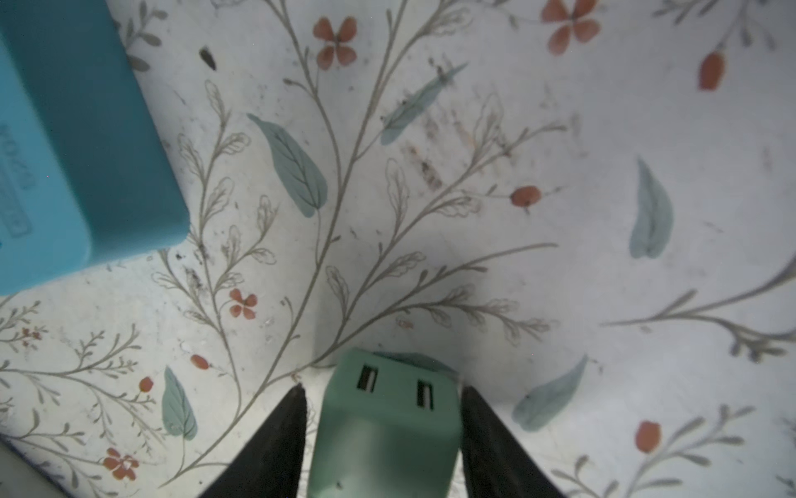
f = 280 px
Question: When handing tools across in bottom-to-top image order, which of the green plug at 388,430 or the teal power strip at 64,150 passes over first?
Answer: the green plug

Question: If the gripper drifted off the green plug at 388,430 and ended up over the teal power strip at 64,150, which way did it drift, right or left?
Answer: left

Question: Which way does the teal power strip at 64,150 travel if it's shoved outward, away from the photo's middle, left or right?
Answer: left

Question: If a printer prints this photo starting from its top edge, which of the teal power strip at 64,150 or the green plug at 388,430 gets printed first?
Answer: the teal power strip

